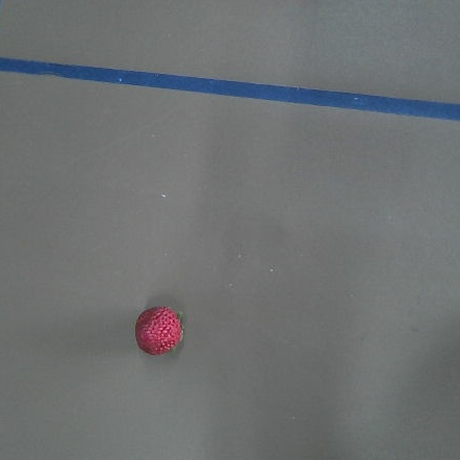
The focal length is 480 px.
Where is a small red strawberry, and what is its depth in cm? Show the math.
Pixel: (159, 331)
Opposite edges: (135, 330), (182, 330)
Size in the image = 182 - 135 = 47 px
Physical size ≈ 3.0 cm
Depth = focal length × physical size / size in the image = 480 × 3.0 / 47 = 30.6 cm
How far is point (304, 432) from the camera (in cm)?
31.4
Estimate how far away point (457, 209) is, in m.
0.30
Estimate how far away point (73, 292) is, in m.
0.35
